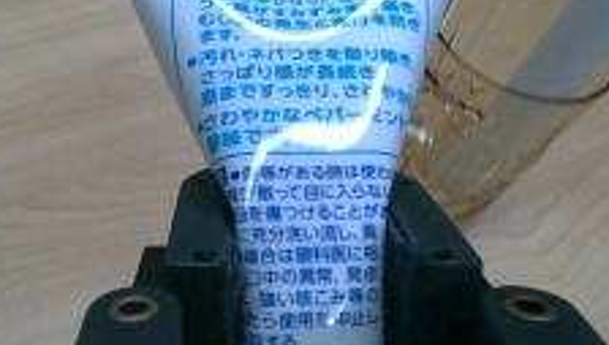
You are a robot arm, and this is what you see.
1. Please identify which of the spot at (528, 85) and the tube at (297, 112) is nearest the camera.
The tube at (297, 112)
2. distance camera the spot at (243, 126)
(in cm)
8.5 centimetres
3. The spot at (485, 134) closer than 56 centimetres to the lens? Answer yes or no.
Yes
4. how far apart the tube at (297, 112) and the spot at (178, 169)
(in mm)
209 millimetres
